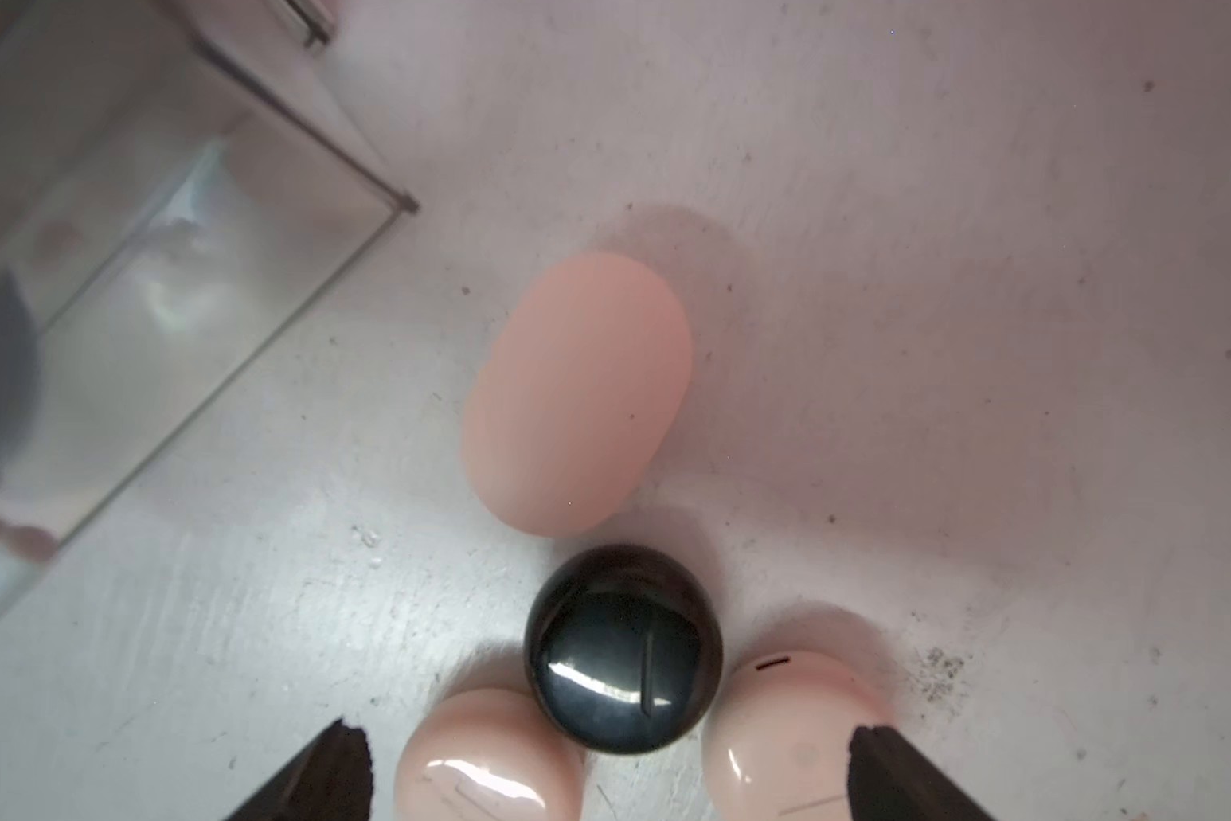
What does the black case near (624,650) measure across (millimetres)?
About 48 millimetres across.
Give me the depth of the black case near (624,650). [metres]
0.129 metres.
